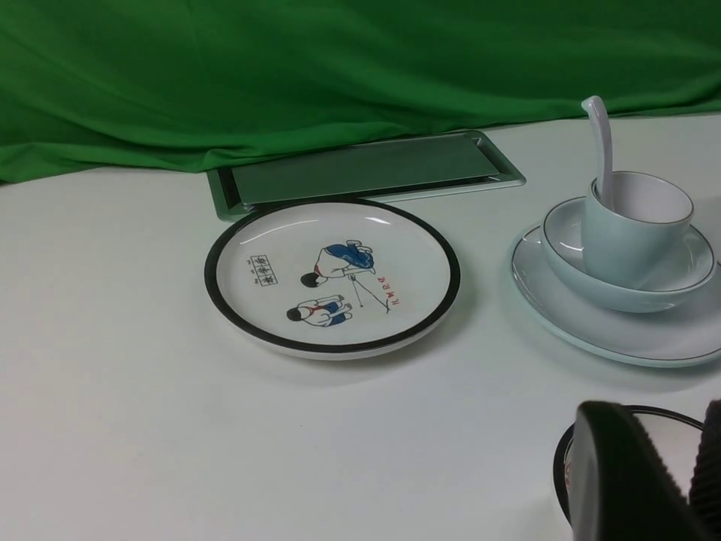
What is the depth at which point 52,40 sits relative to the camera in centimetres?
58.8

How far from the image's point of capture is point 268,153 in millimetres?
673

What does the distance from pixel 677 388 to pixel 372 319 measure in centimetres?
21.8

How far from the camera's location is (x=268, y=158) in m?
0.676

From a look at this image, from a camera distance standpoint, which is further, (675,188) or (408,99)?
(408,99)

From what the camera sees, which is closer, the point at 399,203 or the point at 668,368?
the point at 668,368

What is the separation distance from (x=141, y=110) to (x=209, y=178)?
0.084m

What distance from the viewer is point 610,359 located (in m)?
0.475

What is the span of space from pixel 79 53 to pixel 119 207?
0.439 ft

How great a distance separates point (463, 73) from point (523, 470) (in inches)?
18.17

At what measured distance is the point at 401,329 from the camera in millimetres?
483

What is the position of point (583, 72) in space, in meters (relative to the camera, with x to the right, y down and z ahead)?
(0.254, -0.226, 0.764)

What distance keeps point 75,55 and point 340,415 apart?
1.301ft

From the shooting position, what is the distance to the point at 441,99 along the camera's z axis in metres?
0.724

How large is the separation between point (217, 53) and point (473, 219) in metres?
0.276

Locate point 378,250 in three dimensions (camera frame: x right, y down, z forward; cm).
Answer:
(1.5, -1.6, 55.9)

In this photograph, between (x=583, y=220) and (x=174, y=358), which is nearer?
(x=174, y=358)

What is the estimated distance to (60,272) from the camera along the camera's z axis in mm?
535

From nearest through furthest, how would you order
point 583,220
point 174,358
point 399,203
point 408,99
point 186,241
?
point 174,358, point 583,220, point 186,241, point 399,203, point 408,99

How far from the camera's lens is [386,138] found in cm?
72.2

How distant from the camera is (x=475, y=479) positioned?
0.394 metres

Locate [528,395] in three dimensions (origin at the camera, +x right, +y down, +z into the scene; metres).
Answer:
(0.112, 0.084, 0.447)

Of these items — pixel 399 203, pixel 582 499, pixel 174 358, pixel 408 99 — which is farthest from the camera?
pixel 408 99
